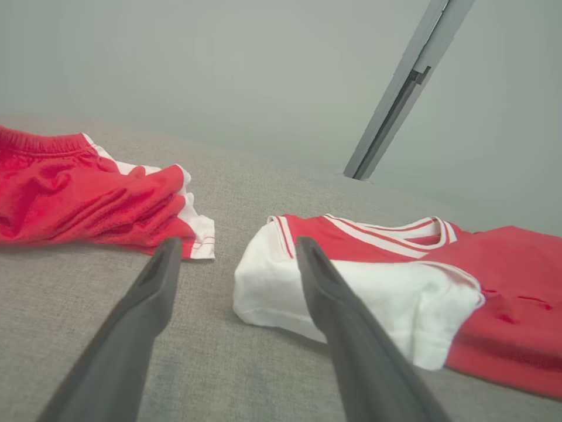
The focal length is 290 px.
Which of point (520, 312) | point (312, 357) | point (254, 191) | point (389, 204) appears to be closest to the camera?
point (312, 357)

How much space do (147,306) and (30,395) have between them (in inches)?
4.13

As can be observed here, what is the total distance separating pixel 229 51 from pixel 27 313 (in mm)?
551

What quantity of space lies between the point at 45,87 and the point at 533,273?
0.839 metres

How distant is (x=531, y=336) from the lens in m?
0.190

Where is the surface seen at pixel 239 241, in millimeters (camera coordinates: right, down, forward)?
(-32, 24, 222)

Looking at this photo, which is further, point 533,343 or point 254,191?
point 254,191

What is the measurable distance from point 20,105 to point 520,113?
109.2 cm

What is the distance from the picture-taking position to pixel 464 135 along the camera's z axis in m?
0.666

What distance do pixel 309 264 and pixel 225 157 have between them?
0.890 feet

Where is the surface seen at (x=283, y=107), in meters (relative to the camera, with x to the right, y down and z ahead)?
(0.004, -0.217, 0.614)

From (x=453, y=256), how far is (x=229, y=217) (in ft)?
0.571

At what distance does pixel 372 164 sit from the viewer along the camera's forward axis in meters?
0.708

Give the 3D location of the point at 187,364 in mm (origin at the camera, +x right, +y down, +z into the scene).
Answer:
(-49, 81, 142)

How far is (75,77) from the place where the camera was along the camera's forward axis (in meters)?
0.554

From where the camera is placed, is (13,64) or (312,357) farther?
(13,64)

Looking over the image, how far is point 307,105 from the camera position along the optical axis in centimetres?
61.6

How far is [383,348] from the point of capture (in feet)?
0.207

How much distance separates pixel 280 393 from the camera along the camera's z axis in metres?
0.147

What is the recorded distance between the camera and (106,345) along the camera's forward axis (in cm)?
5.8

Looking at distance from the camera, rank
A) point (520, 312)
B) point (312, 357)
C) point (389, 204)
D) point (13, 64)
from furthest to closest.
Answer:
point (13, 64), point (389, 204), point (520, 312), point (312, 357)

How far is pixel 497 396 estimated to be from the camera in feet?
0.613
